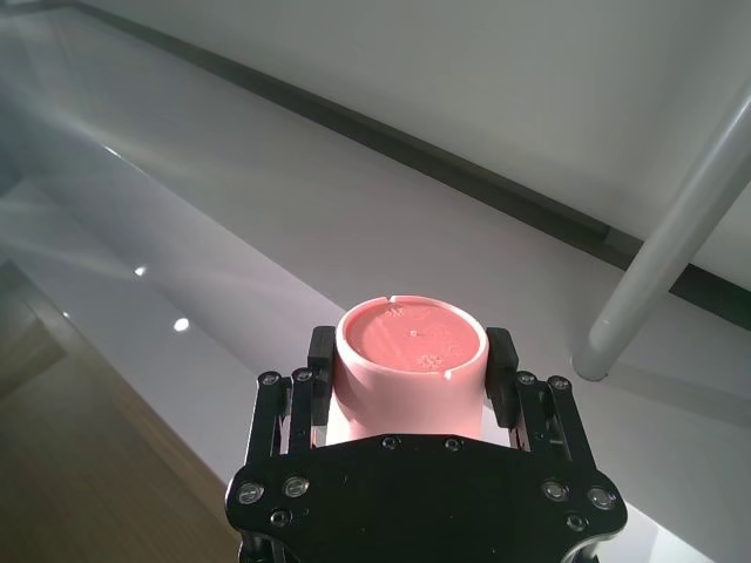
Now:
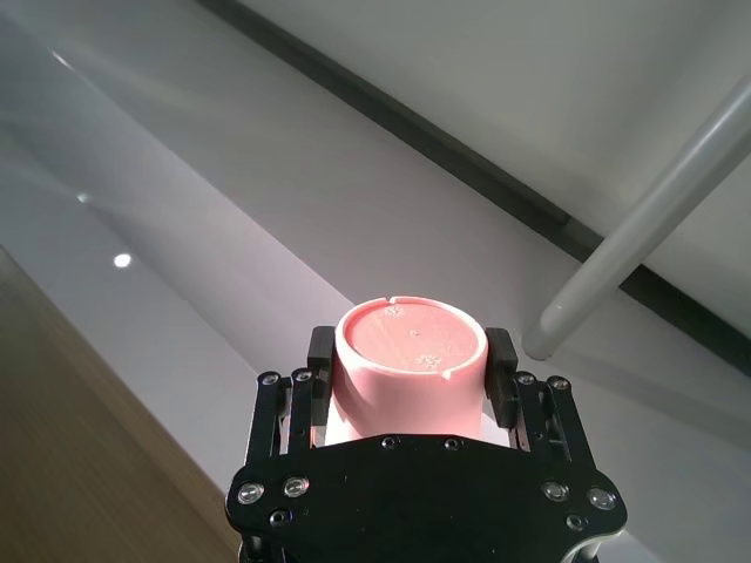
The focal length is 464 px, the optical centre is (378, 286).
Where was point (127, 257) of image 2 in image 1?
[185, 322]
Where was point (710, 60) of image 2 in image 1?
[730, 44]
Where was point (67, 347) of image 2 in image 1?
[131, 412]
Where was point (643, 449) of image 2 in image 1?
[730, 471]
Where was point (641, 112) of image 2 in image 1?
[664, 109]
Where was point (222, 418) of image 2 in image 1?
hidden
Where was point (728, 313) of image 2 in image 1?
out of view
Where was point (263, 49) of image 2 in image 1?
[286, 110]
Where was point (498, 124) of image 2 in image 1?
[518, 145]
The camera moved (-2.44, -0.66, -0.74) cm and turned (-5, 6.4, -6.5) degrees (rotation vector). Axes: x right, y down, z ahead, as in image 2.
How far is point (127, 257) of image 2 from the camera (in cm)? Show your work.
Same point in image 1: (185, 322)
Lens distortion: small
Corrected for the turn = (185, 322) rotated by (5, -6.4, 6.5) degrees = (121, 256)
Shift in x = 121 − 127 = -6 px, too small to triangulate
Estimated depth ≈ 125.8 cm
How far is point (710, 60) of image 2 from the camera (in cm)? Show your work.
Same point in image 1: (730, 44)
Lens distortion: small
Corrected for the turn = (730, 44) rotated by (5, -6.4, 6.5) degrees = (693, 50)
Shift in x = 693 − 710 = -17 px
Pixels from centre = 693 − 378 = 315 px
Depth = (focal length × move right − pixels from centre × move ahead) / shift = (464 × (-2.44) − 315 × (-0.74)) / (-17) = (-1132.16 − (-233.1)) / (-17) = -899.06 / (-17) = 52.9 cm
